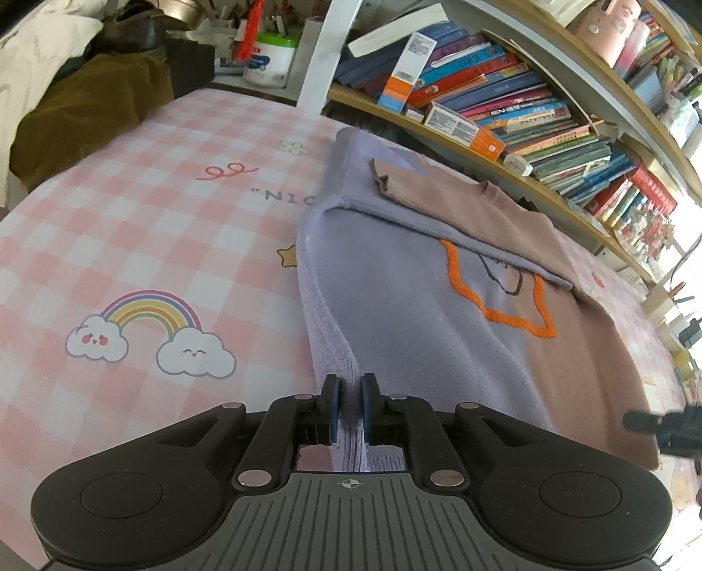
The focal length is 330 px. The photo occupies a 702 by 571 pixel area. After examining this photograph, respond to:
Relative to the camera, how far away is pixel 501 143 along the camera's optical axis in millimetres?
469

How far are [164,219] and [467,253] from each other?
0.268 m

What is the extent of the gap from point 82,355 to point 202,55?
50.3cm

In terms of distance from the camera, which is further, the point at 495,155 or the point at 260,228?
the point at 495,155

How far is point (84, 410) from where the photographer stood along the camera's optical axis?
117mm

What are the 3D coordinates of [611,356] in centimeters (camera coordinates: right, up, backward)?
(29.7, -6.2, -28.7)

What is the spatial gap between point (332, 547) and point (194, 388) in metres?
0.134

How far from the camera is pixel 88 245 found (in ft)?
0.568

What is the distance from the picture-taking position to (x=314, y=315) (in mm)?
177

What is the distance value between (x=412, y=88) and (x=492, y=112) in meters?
0.148

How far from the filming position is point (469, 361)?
198 mm

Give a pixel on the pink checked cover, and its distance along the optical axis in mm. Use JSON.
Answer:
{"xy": [153, 219], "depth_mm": 209}

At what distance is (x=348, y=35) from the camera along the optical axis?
36.0 centimetres

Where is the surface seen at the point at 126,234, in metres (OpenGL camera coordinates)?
(-0.162, 0.049, -0.192)

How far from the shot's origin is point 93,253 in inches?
6.76

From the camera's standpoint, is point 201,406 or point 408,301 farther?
point 408,301

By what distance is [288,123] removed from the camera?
39.2cm

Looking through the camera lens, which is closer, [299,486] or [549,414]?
[299,486]

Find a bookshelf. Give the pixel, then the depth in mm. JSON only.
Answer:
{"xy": [526, 114], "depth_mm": 462}
